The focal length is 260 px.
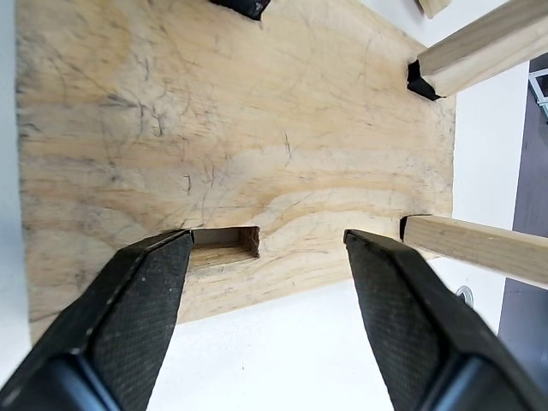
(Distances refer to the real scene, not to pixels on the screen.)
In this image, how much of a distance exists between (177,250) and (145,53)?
0.068 meters

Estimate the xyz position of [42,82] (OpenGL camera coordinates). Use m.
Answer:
(-0.067, 0.041, -0.075)

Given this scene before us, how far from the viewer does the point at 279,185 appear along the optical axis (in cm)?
11.7

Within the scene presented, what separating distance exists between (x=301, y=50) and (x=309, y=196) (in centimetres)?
6.7

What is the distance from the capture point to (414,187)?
6.99 inches

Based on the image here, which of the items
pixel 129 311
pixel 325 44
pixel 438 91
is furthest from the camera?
pixel 438 91

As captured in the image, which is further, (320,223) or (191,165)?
(320,223)

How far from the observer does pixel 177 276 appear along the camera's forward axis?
8.7cm

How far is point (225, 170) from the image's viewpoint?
0.340 feet

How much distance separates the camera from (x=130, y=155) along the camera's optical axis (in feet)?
0.289

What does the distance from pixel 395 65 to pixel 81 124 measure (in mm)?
170

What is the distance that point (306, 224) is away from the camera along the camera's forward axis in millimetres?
129

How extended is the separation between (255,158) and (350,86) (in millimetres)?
73

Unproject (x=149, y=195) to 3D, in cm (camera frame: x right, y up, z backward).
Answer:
(-4.3, 0.9, -9.1)

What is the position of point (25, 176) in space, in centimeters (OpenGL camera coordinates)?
(-7.1, 1.3, -7.5)

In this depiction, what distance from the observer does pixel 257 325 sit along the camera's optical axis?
131 millimetres

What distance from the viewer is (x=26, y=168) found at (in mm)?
75

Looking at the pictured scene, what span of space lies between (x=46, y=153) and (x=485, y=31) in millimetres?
202

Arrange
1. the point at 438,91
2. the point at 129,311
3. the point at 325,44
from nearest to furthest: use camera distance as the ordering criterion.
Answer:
the point at 129,311 < the point at 325,44 < the point at 438,91

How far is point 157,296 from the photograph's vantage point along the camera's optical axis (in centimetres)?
7.3

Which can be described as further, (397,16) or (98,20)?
(397,16)

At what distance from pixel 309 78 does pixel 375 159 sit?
0.204ft

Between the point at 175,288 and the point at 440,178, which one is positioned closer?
the point at 175,288
